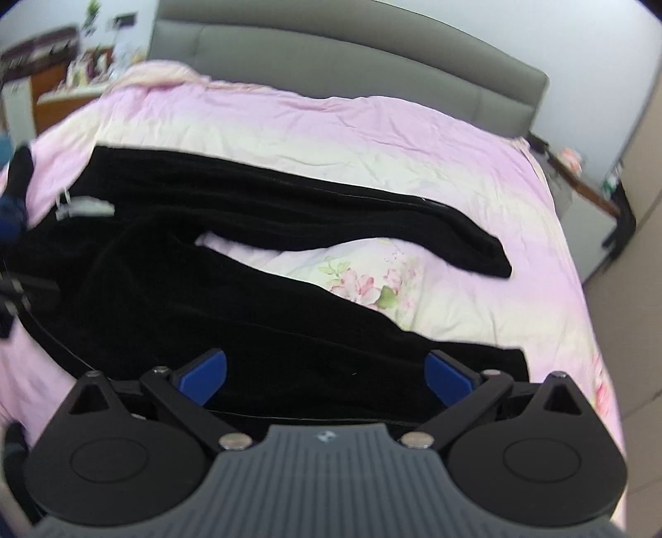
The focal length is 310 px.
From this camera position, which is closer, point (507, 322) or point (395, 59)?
point (507, 322)

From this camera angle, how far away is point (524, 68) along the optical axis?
3.207 feet

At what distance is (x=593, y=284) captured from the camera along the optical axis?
1.350 m

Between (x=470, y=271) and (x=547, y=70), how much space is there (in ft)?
4.520

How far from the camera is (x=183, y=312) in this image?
0.373 meters

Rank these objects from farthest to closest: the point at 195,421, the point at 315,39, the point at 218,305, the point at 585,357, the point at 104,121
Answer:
the point at 315,39, the point at 104,121, the point at 585,357, the point at 218,305, the point at 195,421

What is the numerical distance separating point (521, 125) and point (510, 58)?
341 mm

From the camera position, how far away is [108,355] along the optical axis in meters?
0.316

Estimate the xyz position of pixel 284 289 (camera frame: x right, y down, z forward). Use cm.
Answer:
(-6.2, 1.5, 43.8)

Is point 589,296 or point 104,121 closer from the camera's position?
point 104,121

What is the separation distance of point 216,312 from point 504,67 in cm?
149.2

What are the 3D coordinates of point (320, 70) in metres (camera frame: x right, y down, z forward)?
(-0.034, -0.867, 1.084)

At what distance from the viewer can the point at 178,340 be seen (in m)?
0.353

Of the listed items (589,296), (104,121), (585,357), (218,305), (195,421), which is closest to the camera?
(195,421)

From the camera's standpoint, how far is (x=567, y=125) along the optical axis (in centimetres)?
116.9

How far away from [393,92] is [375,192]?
763 mm

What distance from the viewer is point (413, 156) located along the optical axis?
84.8 centimetres

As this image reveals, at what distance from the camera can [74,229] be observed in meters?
0.413

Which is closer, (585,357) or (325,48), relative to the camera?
(585,357)

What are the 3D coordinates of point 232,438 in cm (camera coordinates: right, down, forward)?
(-2.1, 3.4, 5.8)

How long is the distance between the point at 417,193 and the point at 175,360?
0.622 m

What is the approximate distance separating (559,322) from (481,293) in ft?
0.634

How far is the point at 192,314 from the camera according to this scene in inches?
14.68
